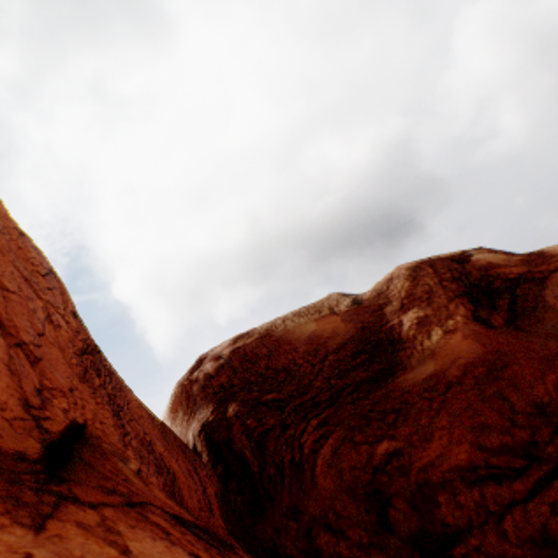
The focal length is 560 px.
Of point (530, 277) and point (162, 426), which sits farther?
point (530, 277)

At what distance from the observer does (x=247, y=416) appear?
15.2m

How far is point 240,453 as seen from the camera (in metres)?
14.5

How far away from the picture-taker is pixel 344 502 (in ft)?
42.2

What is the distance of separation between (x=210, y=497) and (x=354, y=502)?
355 centimetres

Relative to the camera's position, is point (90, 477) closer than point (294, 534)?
Yes

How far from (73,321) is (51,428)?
424 centimetres

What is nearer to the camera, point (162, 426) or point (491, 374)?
point (162, 426)

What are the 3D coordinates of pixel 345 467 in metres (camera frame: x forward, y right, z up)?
(13.27, 1.56, -4.53)

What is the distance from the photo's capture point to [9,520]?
401cm

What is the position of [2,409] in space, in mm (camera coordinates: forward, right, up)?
(6058, -3250, -1520)

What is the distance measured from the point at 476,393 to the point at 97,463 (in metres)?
9.60

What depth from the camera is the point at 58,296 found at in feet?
35.1

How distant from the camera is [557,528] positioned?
447 inches

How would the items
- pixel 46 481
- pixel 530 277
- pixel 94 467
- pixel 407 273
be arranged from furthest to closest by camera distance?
pixel 407 273 → pixel 530 277 → pixel 94 467 → pixel 46 481

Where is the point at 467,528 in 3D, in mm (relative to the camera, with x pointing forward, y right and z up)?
(11768, 3862, -5240)

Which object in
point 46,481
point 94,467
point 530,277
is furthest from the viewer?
point 530,277

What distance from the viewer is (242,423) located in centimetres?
1504

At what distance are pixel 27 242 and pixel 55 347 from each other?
296 cm

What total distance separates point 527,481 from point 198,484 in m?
6.70

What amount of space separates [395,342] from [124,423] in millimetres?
8607

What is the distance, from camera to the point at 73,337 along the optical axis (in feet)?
33.1

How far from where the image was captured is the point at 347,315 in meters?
16.8
